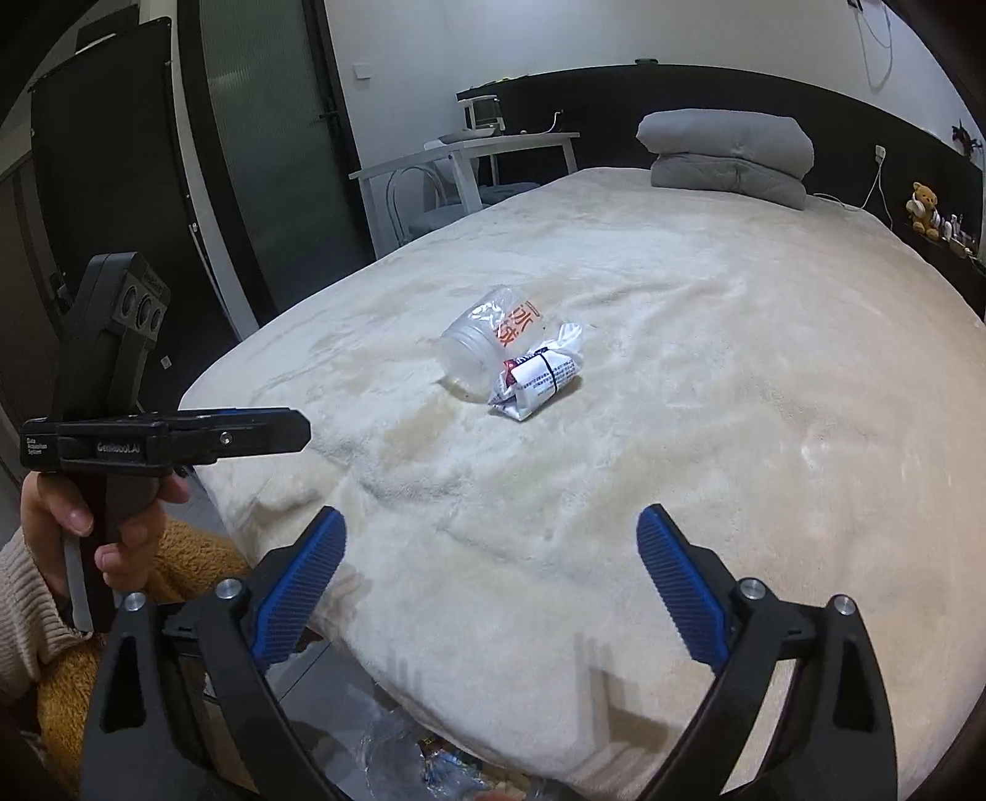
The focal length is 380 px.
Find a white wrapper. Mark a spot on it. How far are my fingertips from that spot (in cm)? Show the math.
Where the fingertips would meet: pixel (491, 513), depth ≈ 12.9 cm
White wrapper: pixel (532, 379), depth ≈ 27.1 cm
Forward = object depth − fingertip depth = 27.1 − 12.9 = 14.2 cm
Right of the fingertips ≈ 3.0 cm
Down from the fingertips ≈ -5.8 cm
Total distance = √(forward² + right² + down²) = √(14.2² + 3.0² + (-5.8)²) = 15.6 cm
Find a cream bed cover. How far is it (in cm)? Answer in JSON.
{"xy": [786, 379], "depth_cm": 25.1}
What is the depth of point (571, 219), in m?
0.76
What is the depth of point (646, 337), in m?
0.34
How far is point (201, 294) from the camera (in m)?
0.89
